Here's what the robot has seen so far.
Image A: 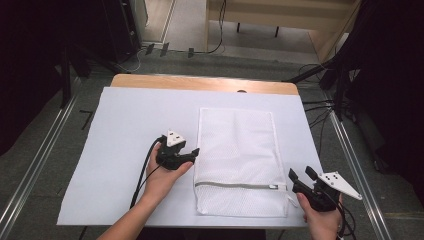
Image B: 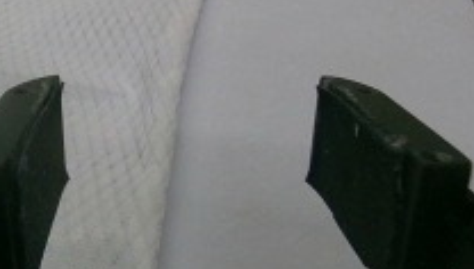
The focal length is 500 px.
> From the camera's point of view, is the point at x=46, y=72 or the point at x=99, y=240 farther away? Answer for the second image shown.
the point at x=46, y=72
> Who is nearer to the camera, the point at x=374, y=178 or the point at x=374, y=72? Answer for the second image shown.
the point at x=374, y=178
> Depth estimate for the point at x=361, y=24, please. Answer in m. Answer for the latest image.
0.249 meters
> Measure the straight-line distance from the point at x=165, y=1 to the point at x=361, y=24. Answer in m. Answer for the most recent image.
0.100 meters
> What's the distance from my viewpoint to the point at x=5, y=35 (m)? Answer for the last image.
0.239 meters
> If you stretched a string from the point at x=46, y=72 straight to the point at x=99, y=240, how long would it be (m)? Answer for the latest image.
0.094 meters
